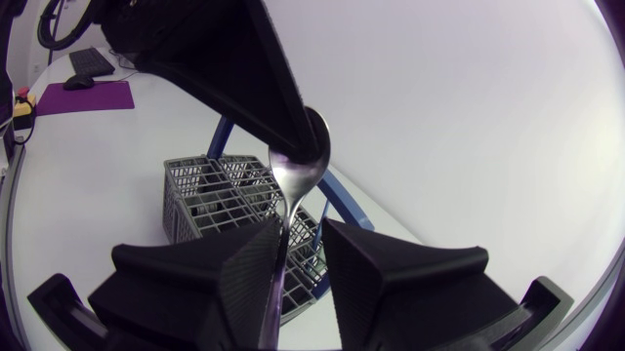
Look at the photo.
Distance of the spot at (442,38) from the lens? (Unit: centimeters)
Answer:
Approx. 49.6 cm
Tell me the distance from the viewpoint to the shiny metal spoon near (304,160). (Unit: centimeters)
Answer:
Approx. 10.7 cm
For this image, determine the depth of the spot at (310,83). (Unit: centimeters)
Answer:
Approx. 79.9 cm
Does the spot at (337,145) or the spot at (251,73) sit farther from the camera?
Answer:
The spot at (337,145)
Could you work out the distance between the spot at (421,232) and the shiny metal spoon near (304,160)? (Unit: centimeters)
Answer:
Approx. 67.1 cm
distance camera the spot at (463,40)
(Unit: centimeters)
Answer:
Approx. 45.8 cm
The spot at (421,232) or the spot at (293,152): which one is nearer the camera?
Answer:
The spot at (293,152)
